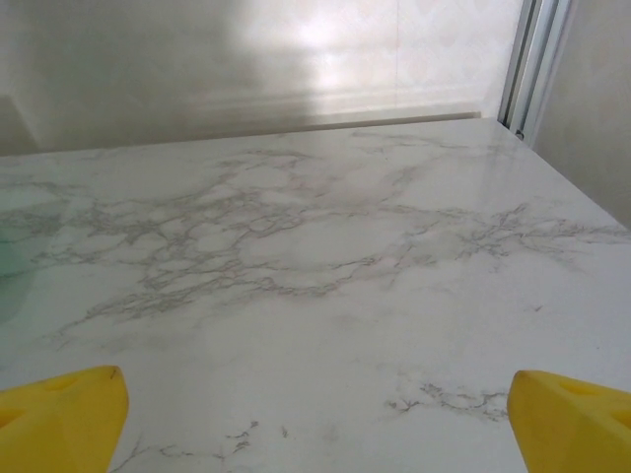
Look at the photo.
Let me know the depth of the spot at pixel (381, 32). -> approx. 42.3 centimeters
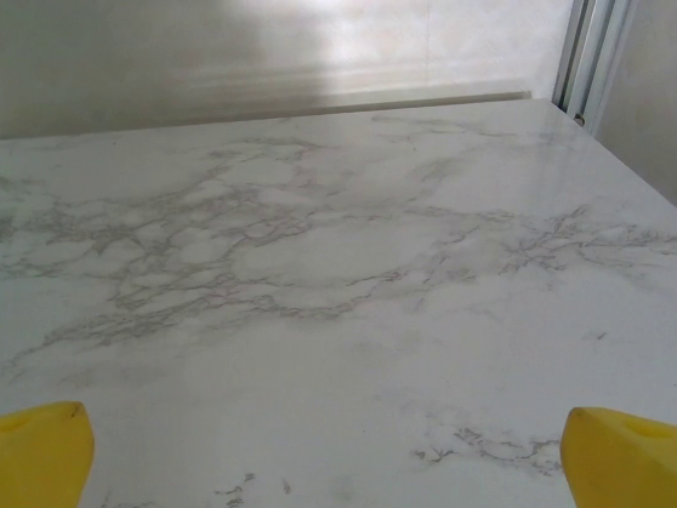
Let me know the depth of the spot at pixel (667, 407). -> approx. 20.1 centimeters
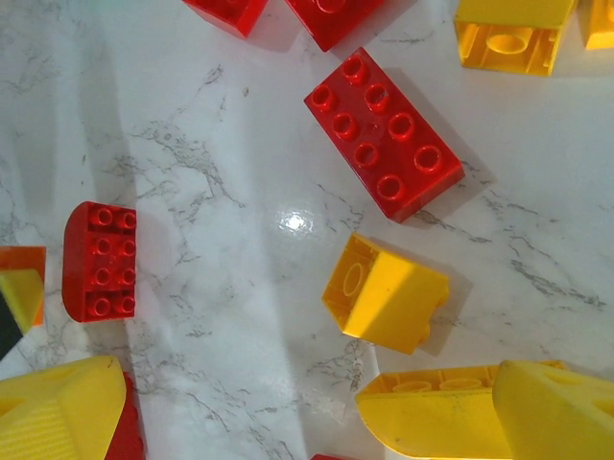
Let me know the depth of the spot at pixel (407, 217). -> approx. 15.0 centimeters
